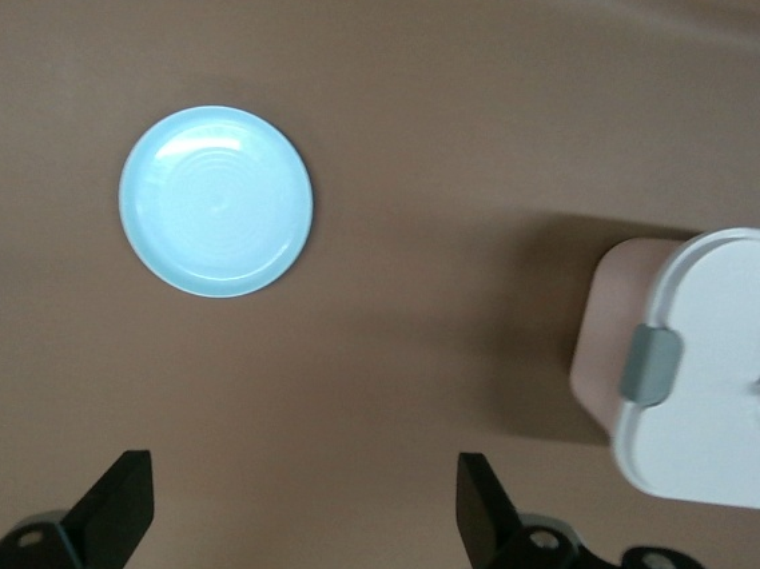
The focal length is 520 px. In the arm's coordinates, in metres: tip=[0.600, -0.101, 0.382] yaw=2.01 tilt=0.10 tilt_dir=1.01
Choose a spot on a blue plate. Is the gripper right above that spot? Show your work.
Blue plate: pixel (215, 199)
Spot straight below the gripper: (306, 281)
Error right in the picture ~ -0.088 m
Error up in the picture ~ 0.086 m
Picture right, in the arm's axes = (cos(yaw), sin(yaw)) = (cos(2.01), sin(2.01)) = (-0.425, 0.905)
Picture up, in the arm's axes = (-sin(yaw), cos(yaw)) = (-0.905, -0.425)
Move = error right * picture right + error up * picture up = -0.088 * (-0.425, 0.905) + 0.086 * (-0.905, -0.425) = (-0.040, -0.116) m
Goal = tip + move = (0.600, -0.101) + (-0.040, -0.116) = (0.560, -0.217) m
Distance to move = sqrt((-0.040)**2 + (-0.116)**2) = 0.123 m
Lined up (within 0.02 m)? 0.123 >= 0.02, so no
